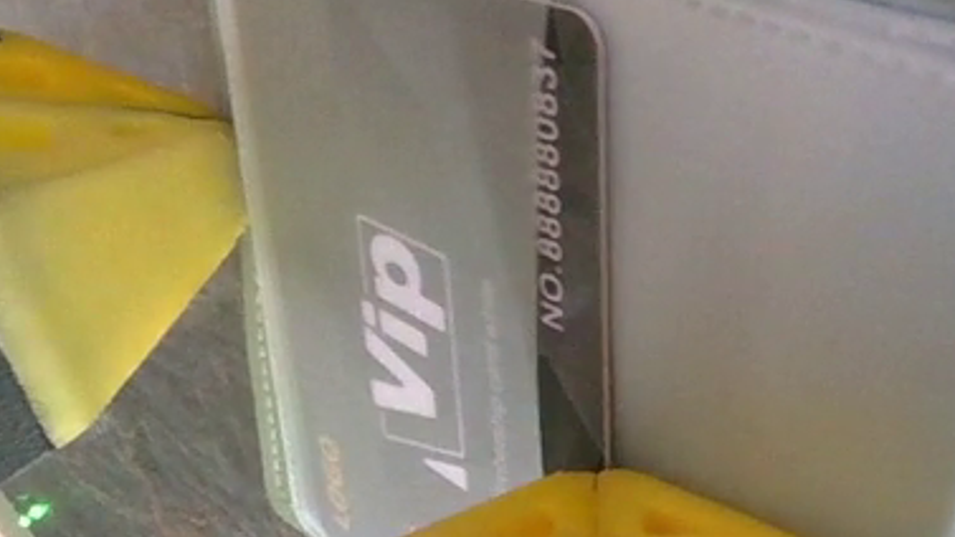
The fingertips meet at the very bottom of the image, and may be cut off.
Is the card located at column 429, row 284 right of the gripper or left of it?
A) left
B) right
A)
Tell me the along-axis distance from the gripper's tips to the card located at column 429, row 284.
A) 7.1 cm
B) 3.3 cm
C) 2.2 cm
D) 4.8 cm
C)
